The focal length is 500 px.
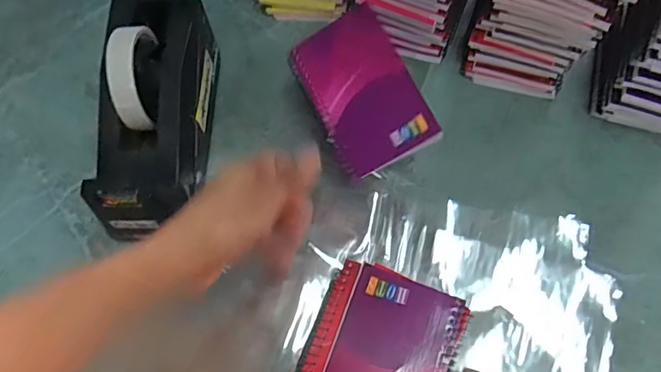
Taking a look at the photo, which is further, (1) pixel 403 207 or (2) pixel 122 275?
(1) pixel 403 207

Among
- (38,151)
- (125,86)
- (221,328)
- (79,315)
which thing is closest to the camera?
(79,315)

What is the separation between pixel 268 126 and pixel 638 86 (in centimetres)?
33.5

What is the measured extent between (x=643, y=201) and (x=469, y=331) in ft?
0.662

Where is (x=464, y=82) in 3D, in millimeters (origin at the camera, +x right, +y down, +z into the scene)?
(138, -106, 513)

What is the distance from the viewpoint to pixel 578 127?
487 mm

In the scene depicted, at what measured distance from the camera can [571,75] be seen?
0.507 metres

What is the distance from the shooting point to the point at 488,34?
0.471 metres

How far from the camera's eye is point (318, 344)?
364 millimetres

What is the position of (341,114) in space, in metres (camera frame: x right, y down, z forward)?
(0.009, -0.060, 0.418)

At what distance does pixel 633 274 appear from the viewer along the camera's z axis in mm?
415

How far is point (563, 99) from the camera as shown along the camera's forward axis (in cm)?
50.1

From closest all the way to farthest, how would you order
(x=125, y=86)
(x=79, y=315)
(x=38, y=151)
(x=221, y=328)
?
(x=79, y=315) → (x=125, y=86) → (x=221, y=328) → (x=38, y=151)

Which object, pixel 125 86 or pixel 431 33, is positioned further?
pixel 431 33

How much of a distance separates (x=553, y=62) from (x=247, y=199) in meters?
0.333

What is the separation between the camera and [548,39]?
1.492 ft

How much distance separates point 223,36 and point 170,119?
16.3 cm

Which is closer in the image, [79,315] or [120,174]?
[79,315]

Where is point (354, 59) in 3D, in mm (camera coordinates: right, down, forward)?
(20, -104, 414)

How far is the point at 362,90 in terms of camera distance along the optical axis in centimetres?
41.3

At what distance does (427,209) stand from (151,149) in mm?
240

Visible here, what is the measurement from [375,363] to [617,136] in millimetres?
329

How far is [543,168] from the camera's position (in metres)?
0.468
